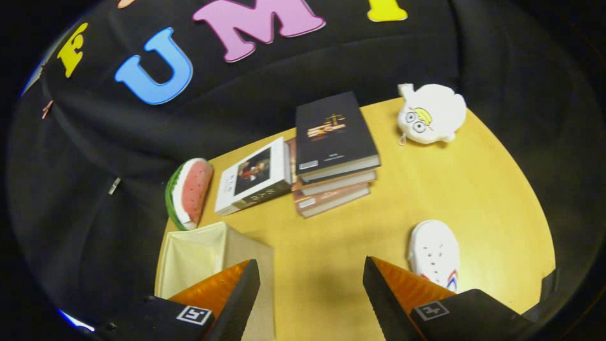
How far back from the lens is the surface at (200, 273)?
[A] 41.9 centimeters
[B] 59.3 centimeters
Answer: A
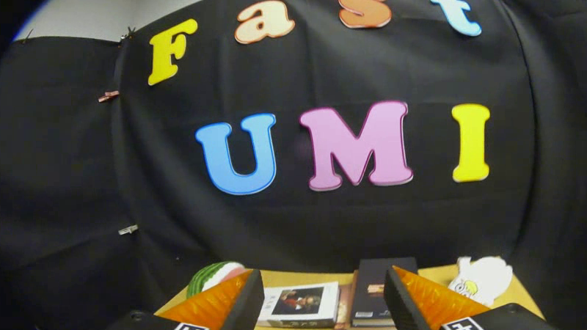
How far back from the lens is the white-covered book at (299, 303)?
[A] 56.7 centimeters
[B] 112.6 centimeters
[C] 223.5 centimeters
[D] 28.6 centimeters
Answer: A
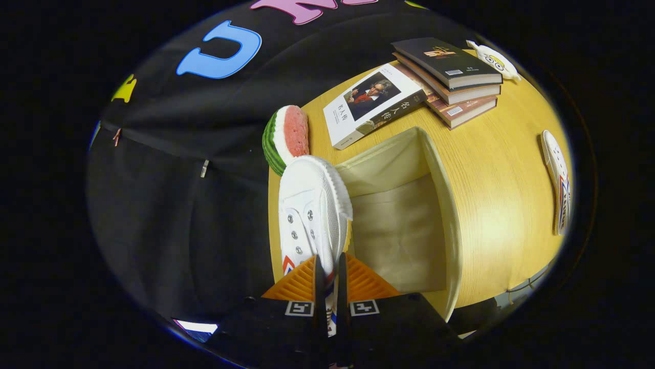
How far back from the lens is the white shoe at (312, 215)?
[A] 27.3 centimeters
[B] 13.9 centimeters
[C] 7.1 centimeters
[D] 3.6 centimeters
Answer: B
